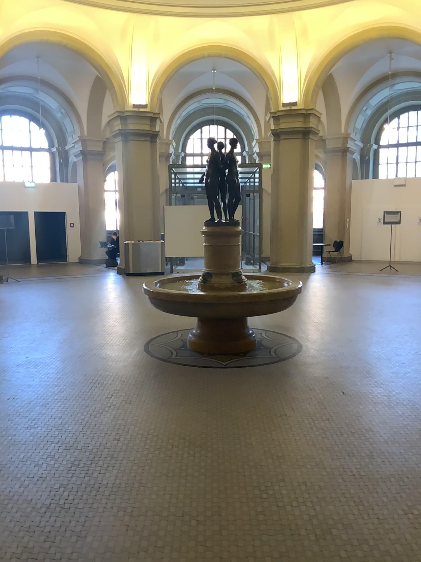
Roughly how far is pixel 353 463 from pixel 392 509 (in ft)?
1.57

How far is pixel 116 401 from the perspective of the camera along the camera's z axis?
3992 mm

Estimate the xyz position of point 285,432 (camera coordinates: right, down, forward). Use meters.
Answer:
(0.55, 1.15, 3.41)

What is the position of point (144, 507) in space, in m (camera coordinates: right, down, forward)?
(-0.35, 1.26, 2.53)

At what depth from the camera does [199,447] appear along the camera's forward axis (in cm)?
318

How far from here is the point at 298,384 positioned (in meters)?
4.39

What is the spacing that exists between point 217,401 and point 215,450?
2.81ft

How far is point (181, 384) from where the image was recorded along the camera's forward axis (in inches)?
174

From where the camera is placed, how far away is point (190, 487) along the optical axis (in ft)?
8.89

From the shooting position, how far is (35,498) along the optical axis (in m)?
2.61

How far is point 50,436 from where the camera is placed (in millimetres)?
3354

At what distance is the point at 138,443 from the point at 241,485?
0.86 meters

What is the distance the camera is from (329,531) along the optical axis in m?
2.33

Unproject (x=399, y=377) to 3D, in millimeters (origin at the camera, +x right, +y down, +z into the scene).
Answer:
(1824, 988, 4473)

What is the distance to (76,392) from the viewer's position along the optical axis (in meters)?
4.20
